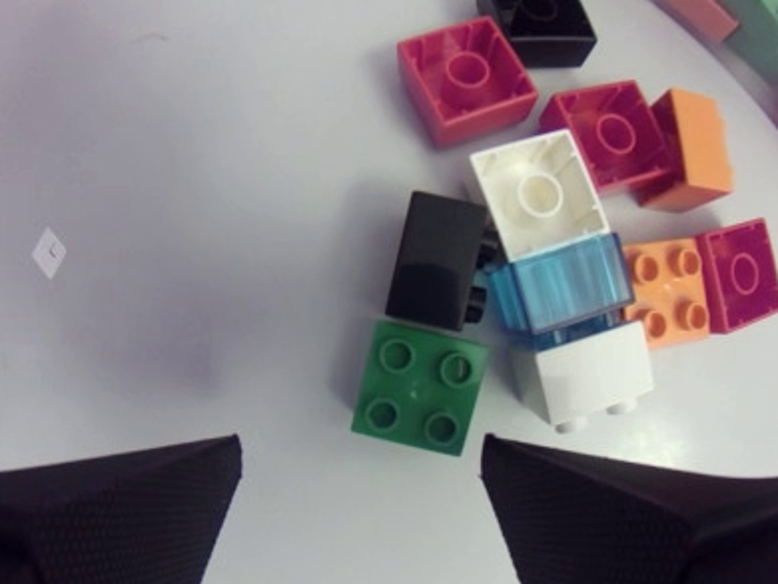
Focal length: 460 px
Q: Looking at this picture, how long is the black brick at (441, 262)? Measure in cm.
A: 3 centimeters.
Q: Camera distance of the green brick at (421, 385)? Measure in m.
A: 0.12 meters.
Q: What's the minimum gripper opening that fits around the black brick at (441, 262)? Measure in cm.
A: 2 centimeters.
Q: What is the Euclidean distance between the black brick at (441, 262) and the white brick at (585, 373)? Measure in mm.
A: 46 millimeters.
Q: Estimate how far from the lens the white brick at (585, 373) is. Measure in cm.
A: 10 centimeters.
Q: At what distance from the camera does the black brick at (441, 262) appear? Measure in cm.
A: 11 centimeters.
